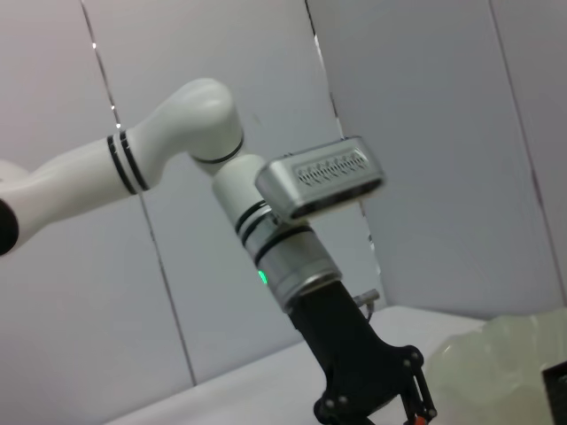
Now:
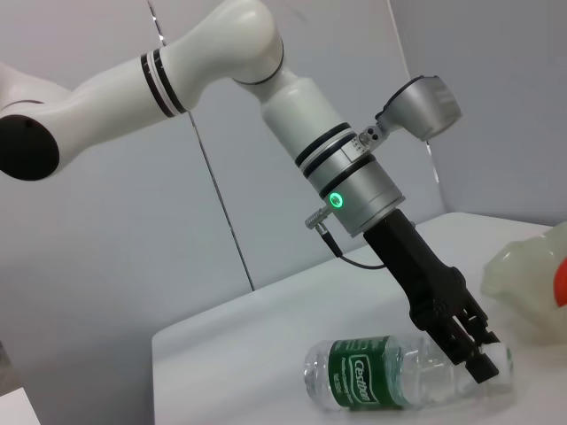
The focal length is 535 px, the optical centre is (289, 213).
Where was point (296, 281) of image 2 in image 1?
[240, 374]
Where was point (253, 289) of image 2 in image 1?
[195, 383]
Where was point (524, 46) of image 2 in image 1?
[456, 155]
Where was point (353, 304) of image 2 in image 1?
[298, 398]
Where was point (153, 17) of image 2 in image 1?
[112, 106]
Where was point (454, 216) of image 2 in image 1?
[397, 310]
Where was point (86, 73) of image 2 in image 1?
[39, 159]
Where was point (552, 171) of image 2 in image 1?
[485, 269]
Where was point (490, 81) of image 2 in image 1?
[427, 184]
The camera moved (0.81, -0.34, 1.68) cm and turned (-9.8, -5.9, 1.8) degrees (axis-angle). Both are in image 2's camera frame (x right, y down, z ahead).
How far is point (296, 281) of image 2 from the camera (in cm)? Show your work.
In image 1: (240, 374)
Lens distortion: small
Without the rotation = (240, 374) rotated by (9.8, 5.9, -1.8) degrees = (300, 278)
Shift in x = 300 - 296 = 4 px, too small to triangulate
Estimated depth ~ 92.0 cm
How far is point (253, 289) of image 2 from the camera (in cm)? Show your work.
In image 1: (195, 383)
Lens distortion: small
Without the rotation = (195, 383) rotated by (9.8, 5.9, -1.8) degrees = (257, 287)
Shift in x = 257 - 253 = 4 px, too small to triangulate
Estimated depth ~ 94.7 cm
